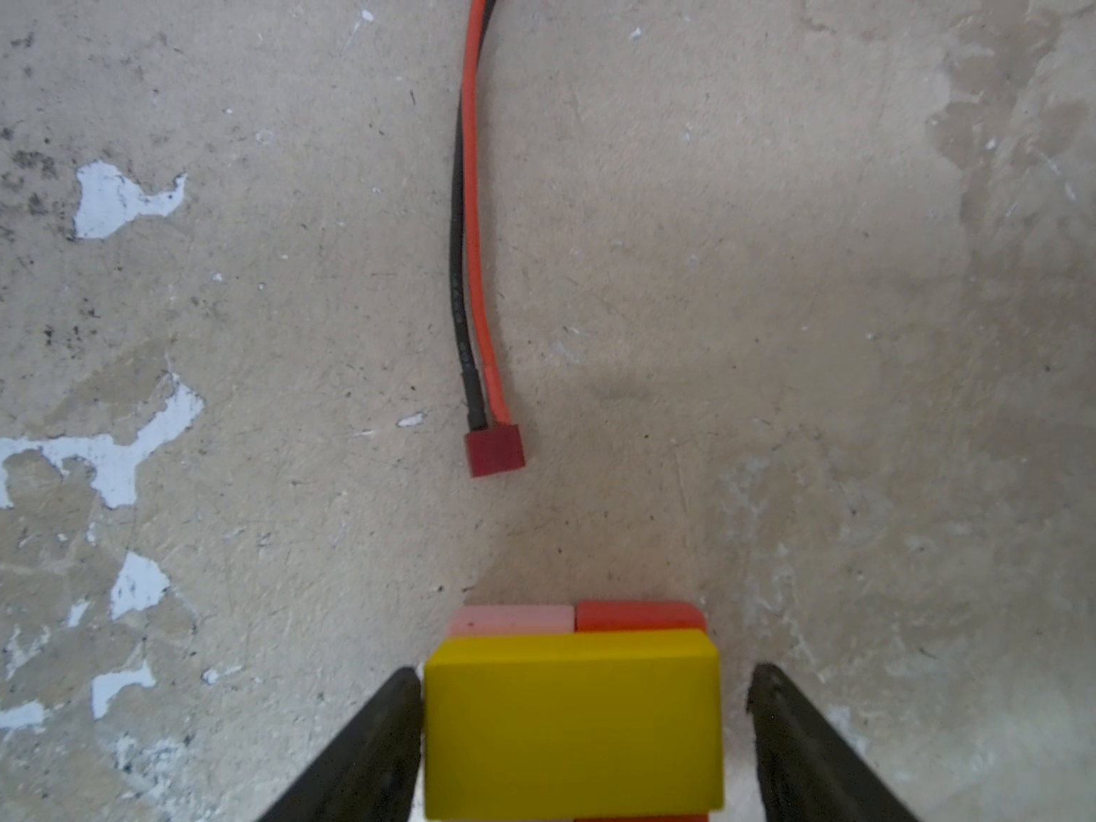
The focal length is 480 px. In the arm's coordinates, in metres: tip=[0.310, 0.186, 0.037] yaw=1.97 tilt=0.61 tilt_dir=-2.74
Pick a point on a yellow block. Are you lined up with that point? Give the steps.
Yellow block: pixel (573, 725)
Going straight down, the gripper lands at: (578, 697)
Gap right in the image ~ -0.001 m
Gap up in the image ~ -0.004 m
Image right, in the arm's axes = (cos(yaw), sin(yaw)) = (cos(1.97), sin(1.97)) = (-0.389, 0.921)
Image up, in the arm's axes = (-sin(yaw), cos(yaw)) = (-0.921, -0.389)
Move = gap right * image right + gap up * image up = -0.001 * (-0.389, 0.921) + (-0.004) * (-0.921, -0.389) = (0.004, 0.001) m
New position = tip + move = (0.310, 0.186) + (0.004, 0.001) = (0.314, 0.187) m
Length of the move = sqrt(0.004**2 + 0.001**2) = 0.004 m
Lined up (within 0.02 m)? 0.004 < 0.02, so yes
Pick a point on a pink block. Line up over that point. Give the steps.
Pink block: pixel (474, 619)
Going straight down, the gripper lands at: (578, 697)
Gap right in the image ~ -0.025 m
Gap up in the image ~ 0.010 m
Image right, in the arm's axes = (cos(yaw), sin(yaw)) = (cos(1.97), sin(1.97)) = (-0.389, 0.921)
Image up, in the arm's axes = (-sin(yaw), cos(yaw)) = (-0.921, -0.389)
Move = gap right * image right + gap up * image up = -0.025 * (-0.389, 0.921) + 0.010 * (-0.921, -0.389) = (0.001, -0.027) m
New position = tip + move = (0.310, 0.186) + (0.001, -0.027) = (0.311, 0.159) m
Length of the move = sqrt(0.001**2 + (-0.027)**2) = 0.027 m
Already lined up (within 0.02 m)? 0.027 >= 0.02, so no
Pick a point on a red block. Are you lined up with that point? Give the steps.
Red block: pixel (602, 616)
Going straight down, the gripper lands at: (578, 697)
Gap right in the image ~ 0.006 m
Gap up in the image ~ 0.011 m
Image right, in the arm's axes = (cos(yaw), sin(yaw)) = (cos(1.97), sin(1.97)) = (-0.389, 0.921)
Image up, in the arm's axes = (-sin(yaw), cos(yaw)) = (-0.921, -0.389)
Move = gap right * image right + gap up * image up = 0.006 * (-0.389, 0.921) + 0.011 * (-0.921, -0.389) = (-0.012, 0.001) m
New position = tip + move = (0.310, 0.186) + (-0.012, 0.001) = (0.298, 0.187) m
Length of the move = sqrt((-0.012)**2 + 0.001**2) = 0.012 m
Lined up (within 0.02 m)? 0.012 < 0.02, so yes
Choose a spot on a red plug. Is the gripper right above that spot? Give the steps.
Red plug: pixel (493, 445)
Going straight down, the gripper lands at: (578, 697)
Gap right in the image ~ -0.021 m
Gap up in the image ~ 0.049 m
Image right, in the arm's axes = (cos(yaw), sin(yaw)) = (cos(1.97), sin(1.97)) = (-0.389, 0.921)
Image up, in the arm's axes = (-sin(yaw), cos(yaw)) = (-0.921, -0.389)
Move = gap right * image right + gap up * image up = -0.021 * (-0.389, 0.921) + 0.049 * (-0.921, -0.389) = (-0.037, -0.038) m
New position = tip + move = (0.310, 0.186) + (-0.037, -0.038) = (0.273, 0.148) m
Length of the move = sqrt((-0.037)**2 + (-0.038)**2) = 0.053 m
Lined up (within 0.02 m)? 0.053 >= 0.02, so no
